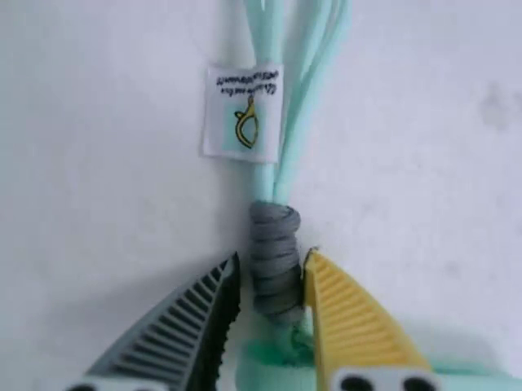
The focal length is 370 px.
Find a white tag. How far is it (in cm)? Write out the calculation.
Location: (243, 97)
Edge pixels: (240, 159), (245, 69)
Size in pixels = sqrt((245 - 240)^2 + (159 - 69)^2) = 90 px
True size ≈ 3.2 cm
Distance from the camera = focal length * true size / size in pixels = 370 * 3.2 / 90 = 13.2 cm
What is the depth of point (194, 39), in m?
0.126
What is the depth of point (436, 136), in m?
0.150
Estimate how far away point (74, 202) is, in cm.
11.8
